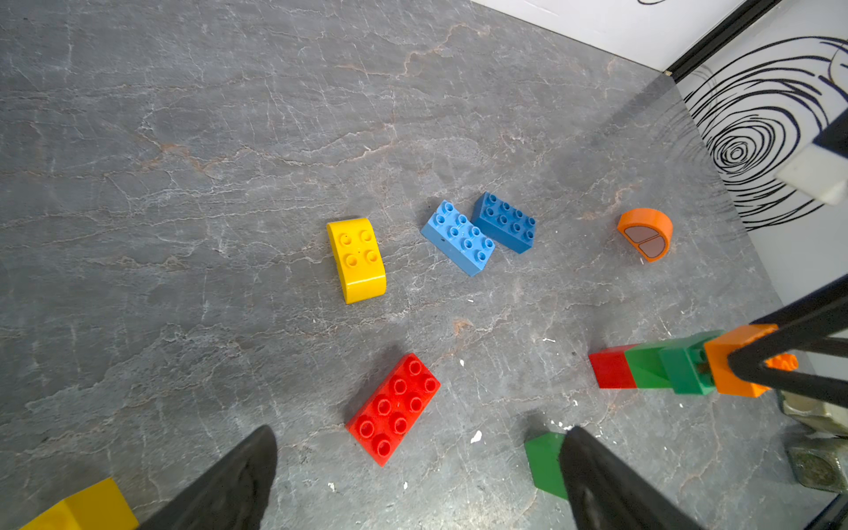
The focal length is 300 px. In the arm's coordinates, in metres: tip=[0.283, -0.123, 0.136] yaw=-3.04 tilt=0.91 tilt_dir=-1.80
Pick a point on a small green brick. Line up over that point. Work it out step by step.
Small green brick: pixel (543, 463)
Going straight down, the gripper lands at: (354, 413)
Offset right in the image: about 0.147 m
Offset up in the image: about -0.036 m
Image right, in the arm's axes = (cos(yaw), sin(yaw)) = (cos(-3.04), sin(-3.04)) = (-0.995, -0.101)
Image up, in the arm's axes = (-sin(yaw), cos(yaw)) = (0.101, -0.995)
Move = offset right * image right + offset up * image up = 0.147 * (-0.995, -0.101) + (-0.036) * (0.101, -0.995) = (-0.150, 0.021) m
Target = tip + move = (0.283, -0.123) + (-0.150, 0.021) = (0.133, -0.102) m
Length of the move = sqrt((-0.150)^2 + 0.021^2) = 0.151 m
Lined up before moving (within 0.02 m)? 0.151 >= 0.02, so no
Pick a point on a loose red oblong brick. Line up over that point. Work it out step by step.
Loose red oblong brick: pixel (394, 407)
Going straight down, the gripper lands at: (354, 413)
Offset right in the image: about 0.025 m
Offset up in the image: about 0.003 m
Image right, in the arm's axes = (cos(yaw), sin(yaw)) = (cos(-3.04), sin(-3.04)) = (-0.995, -0.101)
Image up, in the arm's axes = (-sin(yaw), cos(yaw)) = (0.101, -0.995)
Move = offset right * image right + offset up * image up = 0.025 * (-0.995, -0.101) + 0.003 * (0.101, -0.995) = (-0.025, -0.006) m
Target = tip + move = (0.283, -0.123) + (-0.025, -0.006) = (0.258, -0.129) m
Length of the move = sqrt((-0.025)^2 + (-0.006)^2) = 0.026 m
Lined up before moving (within 0.02 m)? 0.026 >= 0.02, so no
